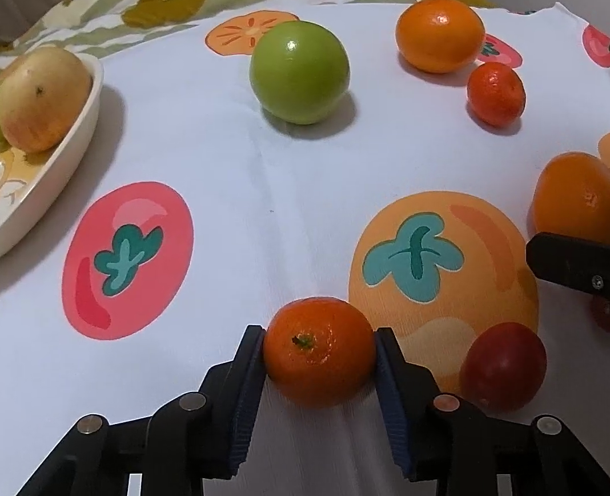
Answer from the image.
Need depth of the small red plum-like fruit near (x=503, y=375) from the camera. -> I'd estimate 9.8 centimeters.
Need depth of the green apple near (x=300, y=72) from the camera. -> I'd estimate 15.1 centimeters.
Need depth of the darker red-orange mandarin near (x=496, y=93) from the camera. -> I'd estimate 16.1 centimeters.
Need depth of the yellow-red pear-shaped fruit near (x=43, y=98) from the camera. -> I'd estimate 15.4 centimeters.
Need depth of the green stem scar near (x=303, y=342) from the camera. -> I'd estimate 10.1 centimeters.
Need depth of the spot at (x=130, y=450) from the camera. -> I'd estimate 6.5 centimeters.
